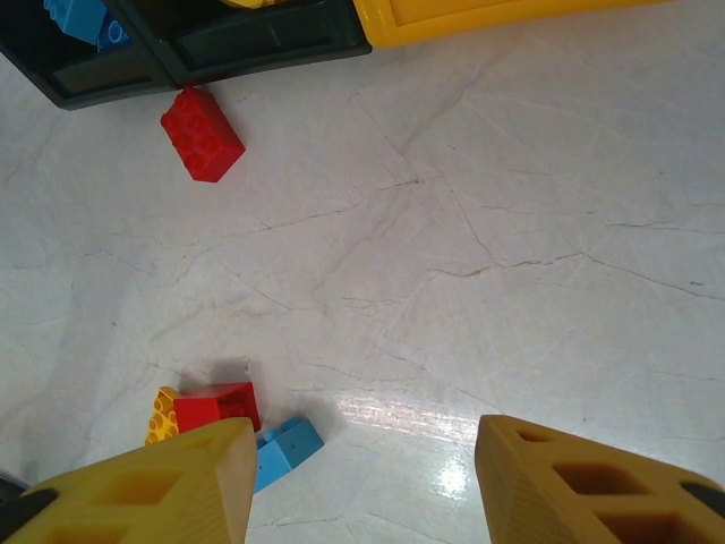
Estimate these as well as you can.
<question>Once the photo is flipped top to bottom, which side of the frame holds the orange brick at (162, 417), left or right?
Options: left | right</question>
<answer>left</answer>
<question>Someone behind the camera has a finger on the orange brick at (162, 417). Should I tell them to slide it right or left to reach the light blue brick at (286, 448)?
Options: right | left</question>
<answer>right</answer>
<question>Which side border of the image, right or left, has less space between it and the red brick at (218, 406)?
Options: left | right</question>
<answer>left</answer>
